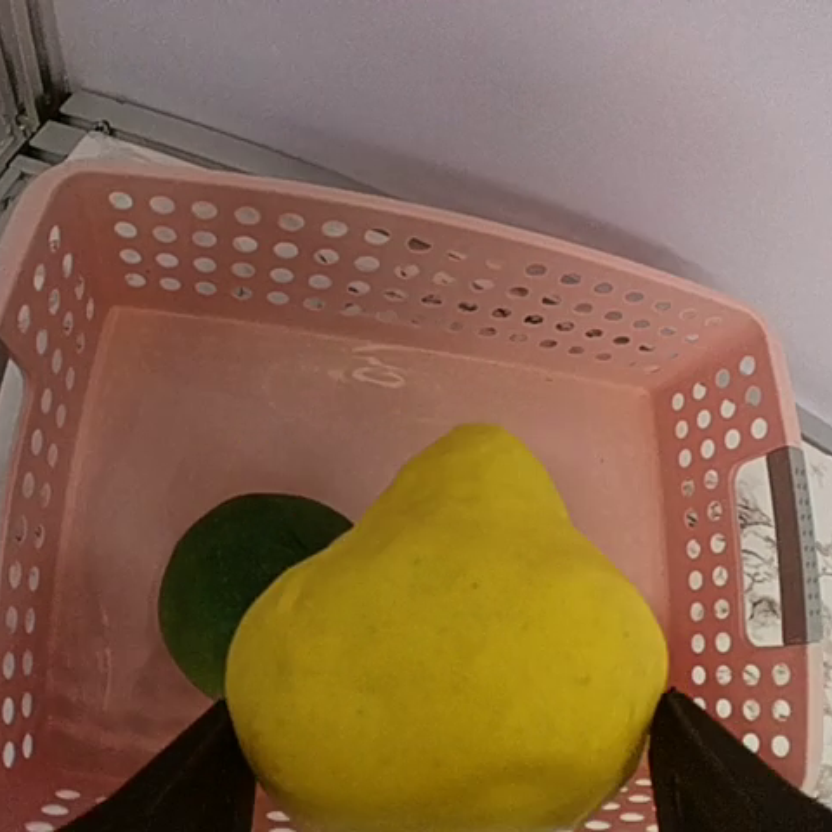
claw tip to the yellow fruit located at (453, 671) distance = 29 mm
